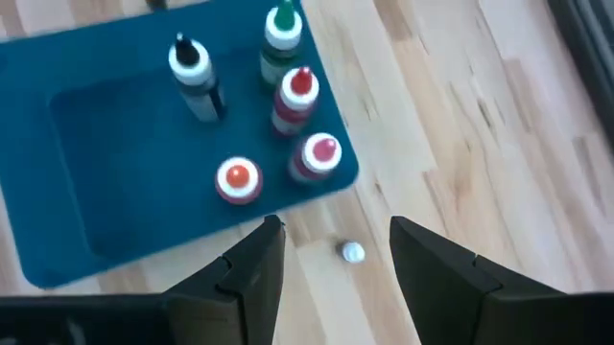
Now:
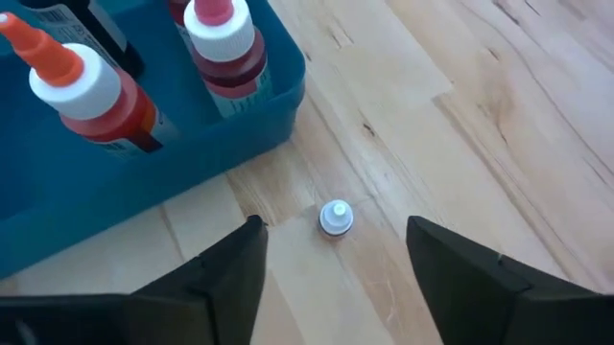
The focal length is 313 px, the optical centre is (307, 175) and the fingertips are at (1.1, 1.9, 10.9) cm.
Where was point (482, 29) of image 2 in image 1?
[466, 126]
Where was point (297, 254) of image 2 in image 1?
[322, 267]
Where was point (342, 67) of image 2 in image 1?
[369, 136]
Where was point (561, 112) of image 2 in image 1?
[497, 199]
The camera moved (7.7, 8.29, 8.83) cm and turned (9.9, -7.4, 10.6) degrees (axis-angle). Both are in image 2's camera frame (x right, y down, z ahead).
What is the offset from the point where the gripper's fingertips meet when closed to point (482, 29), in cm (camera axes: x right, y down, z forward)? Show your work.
Match in image 1: (466, 126)
Lens distortion: small
Corrected for the turn = (466, 126) rotated by (-9.9, 7.4, -10.6) degrees = (509, 145)
Disparity in y = 145 - 29 = 116 px
Pixels from centre = 145 - 175 = -30 px
Depth = (focal length × move down - pixels from centre × move ahead) / disparity = (313 × 8.29 - (-30) × 8.83) / 116 = (2594.77 - (-264.9)) / 116 = 2859.67 / 116 = 24.7 cm
Right of the camera ≈ 13.9 cm
Down from the camera ≈ -11.7 cm
From the fingertips = (right, down, depth) - fingertips = (13.9, -11.7, 24.7) - (1.1, 1.9, 10.9) = (12.8, -13.6, 13.8) cm
Between the fingers? no
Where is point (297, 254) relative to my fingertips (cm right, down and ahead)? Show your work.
Match in image 1: (322, 267)
Lens distortion: small
Corrected for the turn = (322, 267) rotated by (-9.9, 7.4, -10.6) degrees = (389, 323)
Disparity in x = 389 - 297 = 92 px
Pixels from centre = 389 - 307 = 82 px
Depth = (focal length × move right - pixels from centre × move ahead) / disparity = (313 × 7.7 - 82 × 8.83) / 92 = (2410.1 - 724.06) / 92 = 1686.04 / 92 = 18.3 cm
Right of the camera = (x - centre x) × depth / focal length = (297 - 307) × 18.3 / 313 = -0.6 cm
Down from the camera = (y - centre y) × depth / focal length = (254 - 175) × 18.3 / 313 = 4.6 cm
From the fingertips = (right, down, depth) - fingertips = (-0.6, 4.6, 18.3) - (1.1, 1.9, 10.9) = (-1.7, 2.7, 7.4) cm
Between the fingers? no
